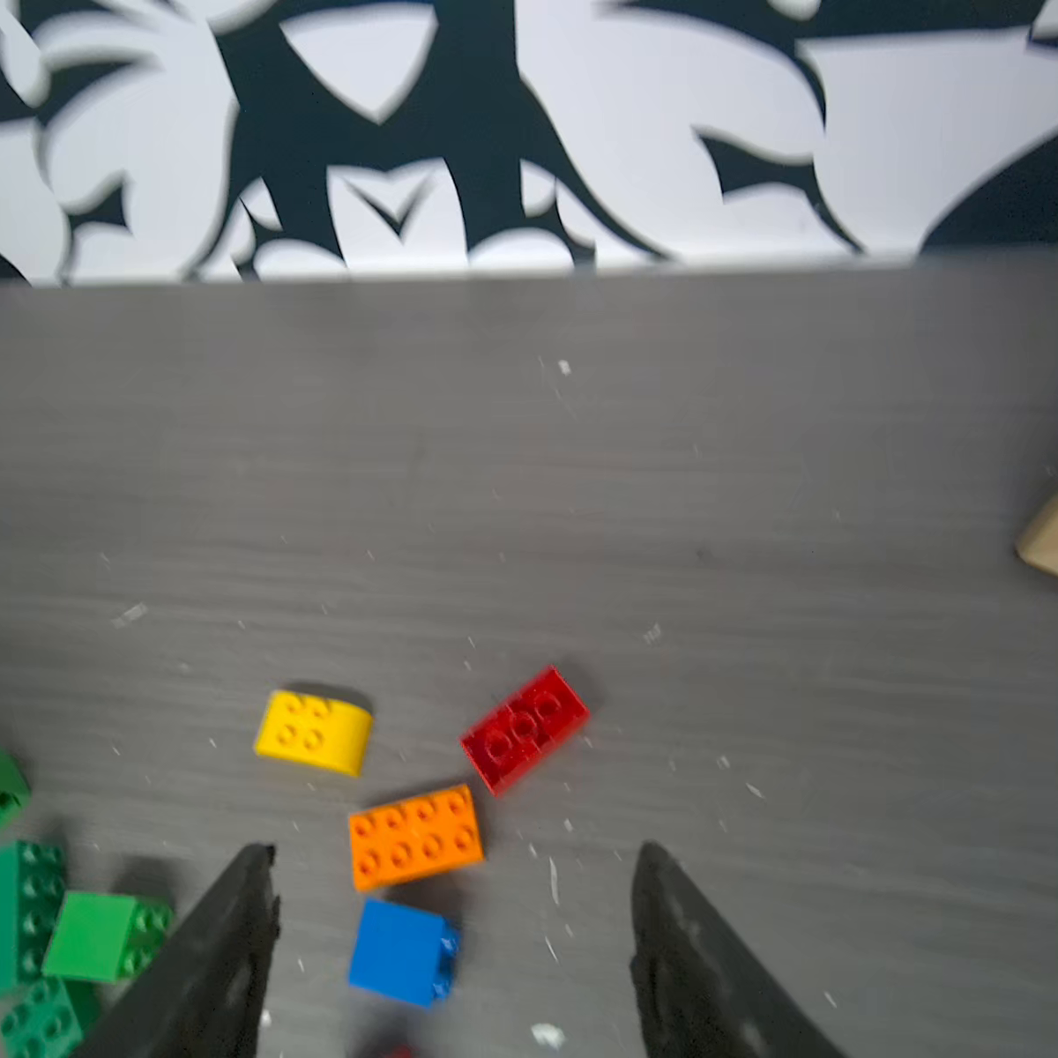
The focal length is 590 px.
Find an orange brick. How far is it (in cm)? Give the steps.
Pixel: (414, 838)
Edge pixels: (352, 855), (478, 821)
Size in pixels = √((478 − 352)² + (855 − 821)²) = 131 px
Actual size ≈ 6.2 cm
Distance from the camera = focal length × actual size / size in pixels = 590 × 6.2 / 131 = 27.9 cm
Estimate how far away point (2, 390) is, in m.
0.544
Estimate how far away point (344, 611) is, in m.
0.369
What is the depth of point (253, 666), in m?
0.360
